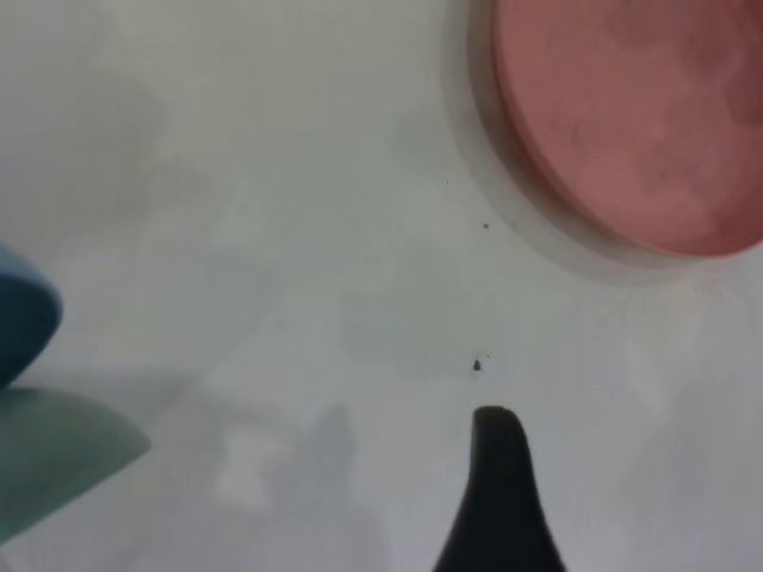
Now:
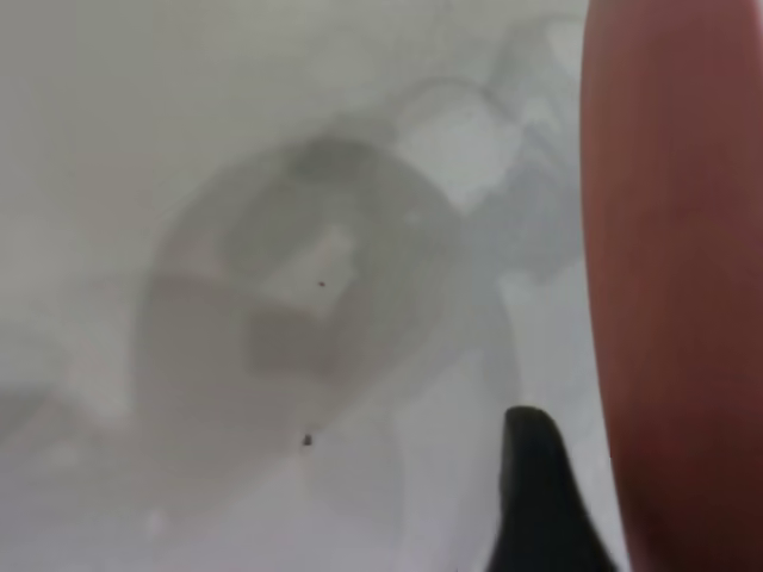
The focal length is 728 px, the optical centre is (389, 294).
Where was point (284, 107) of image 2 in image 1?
[451, 69]
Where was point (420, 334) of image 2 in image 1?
[576, 280]
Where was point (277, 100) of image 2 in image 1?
[444, 63]
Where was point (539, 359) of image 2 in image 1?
[693, 308]
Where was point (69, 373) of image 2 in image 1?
[279, 302]
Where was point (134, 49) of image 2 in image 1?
[323, 21]
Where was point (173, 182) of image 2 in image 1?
[357, 139]
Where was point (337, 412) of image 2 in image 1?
[501, 349]
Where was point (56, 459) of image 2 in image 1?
[271, 374]
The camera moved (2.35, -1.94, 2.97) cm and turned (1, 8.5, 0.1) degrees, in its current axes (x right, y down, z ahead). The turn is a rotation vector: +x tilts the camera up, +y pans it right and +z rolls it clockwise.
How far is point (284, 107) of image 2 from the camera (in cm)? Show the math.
Same point in image 1: (451, 69)
Lens distortion: small
Corrected for the turn = (451, 69) rotated by (-1, -8.5, -0.1) degrees = (342, 83)
Parallax in x = 342 − 284 = 58 px
Pixels from centre = 342 − 389 = -47 px
Depth = (focal length × move right − pixels from centre × move ahead) ÷ parallax = (728 × 2.35 − (-47) × 2.97) ÷ 58 = (1710.8 − (-139.59)) ÷ 58 = 1850.39 ÷ 58 = 31.9 cm
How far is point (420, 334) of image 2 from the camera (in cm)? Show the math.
Same point in image 1: (576, 280)
Lens distortion: small
Corrected for the turn = (576, 280) rotated by (-1, -8.5, -0.1) degrees = (464, 293)
Parallax in x = 464 − 420 = 44 px
Pixels from centre = 464 − 389 = 75 px
Depth = (focal length × move right − pixels from centre × move ahead) ÷ parallax = (728 × 2.35 − 75 × 2.97) ÷ 44 = (1710.8 − 222.75) ÷ 44 = 1488.05 ÷ 44 = 33.8 cm
